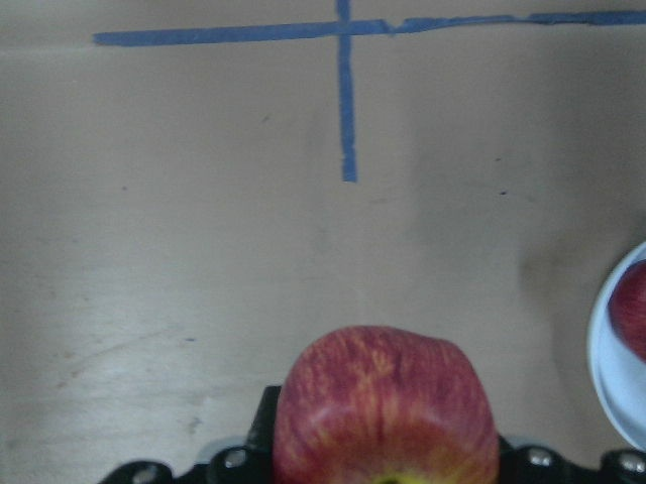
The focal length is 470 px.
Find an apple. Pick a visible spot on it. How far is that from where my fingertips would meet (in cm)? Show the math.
Where the fingertips would meet: at (360, 414), depth ≈ 16.0 cm
Apple: at (385, 405), depth ≈ 11.6 cm
Ahead = object depth - fingertip depth = 11.6 - 16.0 = -4.4 cm
Right of the fingertips ≈ 0.3 cm
Down from the fingertips ≈ -1.9 cm
Total distance = sqrt(ahead^2 + right^2 + down^2) = sqrt((-4.4)^2 + 0.3^2 + (-1.9)^2) = 4.8 cm
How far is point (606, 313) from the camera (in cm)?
32.3
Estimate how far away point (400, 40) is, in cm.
31.9
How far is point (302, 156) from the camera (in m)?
0.319
